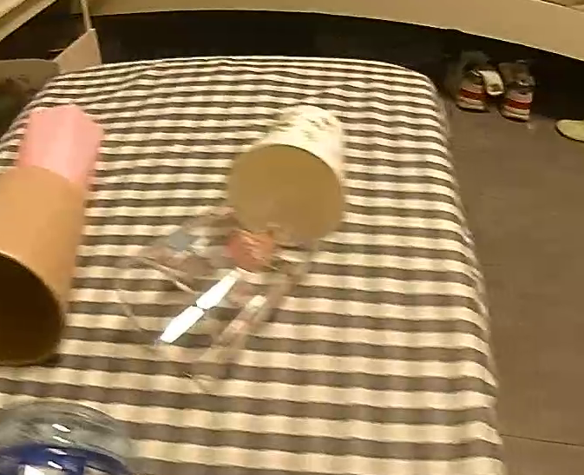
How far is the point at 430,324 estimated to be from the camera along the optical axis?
11.41 inches

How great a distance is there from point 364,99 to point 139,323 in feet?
0.942

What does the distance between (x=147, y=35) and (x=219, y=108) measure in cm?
138.7

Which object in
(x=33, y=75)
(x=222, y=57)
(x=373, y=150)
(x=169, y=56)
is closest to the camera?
(x=373, y=150)

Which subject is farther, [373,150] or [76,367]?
[373,150]

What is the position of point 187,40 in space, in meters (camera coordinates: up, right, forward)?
(0.662, -0.341, 1.667)

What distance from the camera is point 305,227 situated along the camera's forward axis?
12.49 inches

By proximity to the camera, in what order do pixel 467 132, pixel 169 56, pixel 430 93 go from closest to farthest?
1. pixel 430 93
2. pixel 467 132
3. pixel 169 56

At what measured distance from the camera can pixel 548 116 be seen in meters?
1.463

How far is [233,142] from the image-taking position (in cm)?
42.1

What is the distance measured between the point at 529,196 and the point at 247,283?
41.78 inches

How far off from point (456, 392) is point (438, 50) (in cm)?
150.8

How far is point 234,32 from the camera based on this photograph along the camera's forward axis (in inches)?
65.05

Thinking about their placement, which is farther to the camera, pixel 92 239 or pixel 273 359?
pixel 92 239

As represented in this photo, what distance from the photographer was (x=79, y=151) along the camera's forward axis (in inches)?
13.54

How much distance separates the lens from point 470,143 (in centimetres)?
133.0

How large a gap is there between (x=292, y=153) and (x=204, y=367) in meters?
0.126

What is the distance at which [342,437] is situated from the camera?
0.243 metres

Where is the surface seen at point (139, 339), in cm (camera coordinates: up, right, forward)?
(-5.4, -8.6, 28.7)

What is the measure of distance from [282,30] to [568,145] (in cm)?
93.5

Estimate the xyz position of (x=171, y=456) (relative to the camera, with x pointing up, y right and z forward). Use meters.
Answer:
(-0.103, -0.059, 0.237)

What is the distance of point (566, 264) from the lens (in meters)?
1.031
